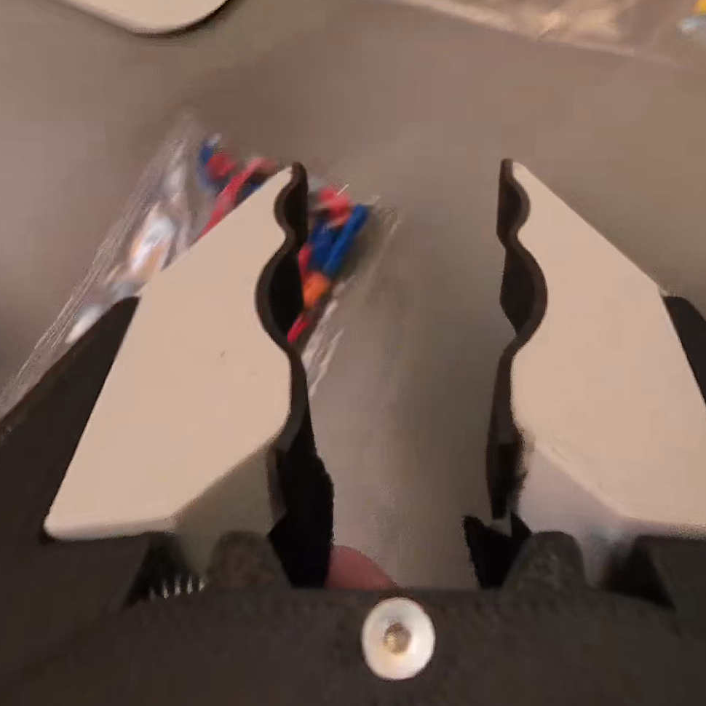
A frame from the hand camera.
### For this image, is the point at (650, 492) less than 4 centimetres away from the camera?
nope

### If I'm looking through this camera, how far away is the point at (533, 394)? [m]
0.08 metres or so.

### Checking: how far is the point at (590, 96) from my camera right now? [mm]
167 millimetres.

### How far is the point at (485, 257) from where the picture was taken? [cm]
17 centimetres, roughly.

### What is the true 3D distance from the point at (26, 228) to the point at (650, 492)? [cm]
Close to 21 centimetres.

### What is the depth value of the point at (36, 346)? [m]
The point at (36, 346) sits about 0.20 metres away.

